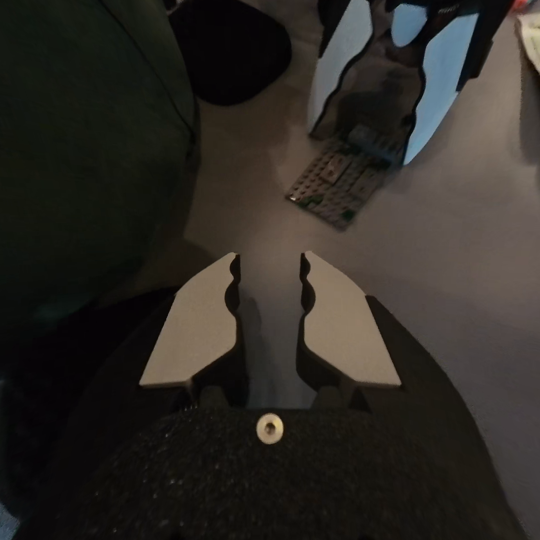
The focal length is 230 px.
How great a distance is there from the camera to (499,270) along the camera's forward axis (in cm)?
17.9

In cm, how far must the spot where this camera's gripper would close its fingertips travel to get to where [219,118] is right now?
20.3

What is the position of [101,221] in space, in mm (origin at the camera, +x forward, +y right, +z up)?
(161, -120, 34)

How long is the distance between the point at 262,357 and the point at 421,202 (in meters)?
0.19

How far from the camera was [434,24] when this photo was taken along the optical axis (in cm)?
16.4

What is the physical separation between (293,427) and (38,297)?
19.2 centimetres

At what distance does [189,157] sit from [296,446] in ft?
0.87

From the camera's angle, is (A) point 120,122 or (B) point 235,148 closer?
(A) point 120,122

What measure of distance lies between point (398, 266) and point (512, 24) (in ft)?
1.05

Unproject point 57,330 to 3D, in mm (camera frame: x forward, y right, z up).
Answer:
(183, -171, -49)

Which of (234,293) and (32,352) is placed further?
(32,352)

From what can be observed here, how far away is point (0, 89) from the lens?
4.35 inches

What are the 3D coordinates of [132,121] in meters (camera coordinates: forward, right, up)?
(0.169, -0.103, 0.111)

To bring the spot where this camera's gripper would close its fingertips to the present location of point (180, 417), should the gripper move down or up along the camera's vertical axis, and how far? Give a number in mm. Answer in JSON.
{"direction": "down", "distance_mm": 42}

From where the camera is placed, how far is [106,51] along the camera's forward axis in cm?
14.9

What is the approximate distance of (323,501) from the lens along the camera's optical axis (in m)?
0.04

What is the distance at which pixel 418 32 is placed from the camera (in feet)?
0.57

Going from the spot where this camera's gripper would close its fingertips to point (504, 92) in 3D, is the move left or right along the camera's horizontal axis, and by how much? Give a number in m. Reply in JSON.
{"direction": "right", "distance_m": 0.233}

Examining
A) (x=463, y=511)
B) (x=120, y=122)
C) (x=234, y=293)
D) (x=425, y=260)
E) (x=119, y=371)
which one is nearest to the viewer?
(x=463, y=511)

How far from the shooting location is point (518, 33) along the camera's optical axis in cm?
24.6

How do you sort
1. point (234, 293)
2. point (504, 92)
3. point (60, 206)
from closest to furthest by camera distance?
point (234, 293) < point (60, 206) < point (504, 92)

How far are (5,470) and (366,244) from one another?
31.0 centimetres

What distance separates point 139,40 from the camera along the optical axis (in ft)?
0.56

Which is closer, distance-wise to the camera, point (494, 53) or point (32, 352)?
point (32, 352)

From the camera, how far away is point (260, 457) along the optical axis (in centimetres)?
4.5

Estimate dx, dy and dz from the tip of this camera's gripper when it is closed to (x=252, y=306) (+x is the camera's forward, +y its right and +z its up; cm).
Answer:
(4.6, -1.5, -4.0)

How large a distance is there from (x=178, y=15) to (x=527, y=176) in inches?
16.72
